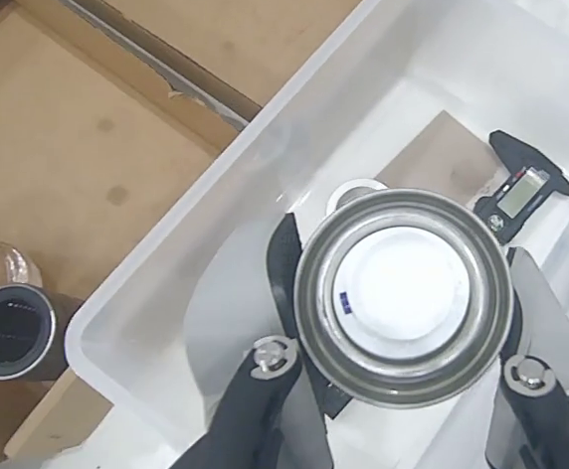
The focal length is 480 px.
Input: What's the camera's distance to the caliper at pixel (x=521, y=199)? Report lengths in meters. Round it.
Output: 0.30 m from the camera.
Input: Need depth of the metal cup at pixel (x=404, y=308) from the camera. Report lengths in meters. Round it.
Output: Roughly 0.10 m.
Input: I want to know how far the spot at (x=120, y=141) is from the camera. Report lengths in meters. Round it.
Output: It's 0.38 m away.
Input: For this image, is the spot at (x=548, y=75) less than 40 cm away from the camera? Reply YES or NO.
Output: YES
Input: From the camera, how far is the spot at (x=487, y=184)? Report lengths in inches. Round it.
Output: Roughly 13 in.
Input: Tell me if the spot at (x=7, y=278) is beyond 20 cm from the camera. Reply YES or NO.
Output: YES
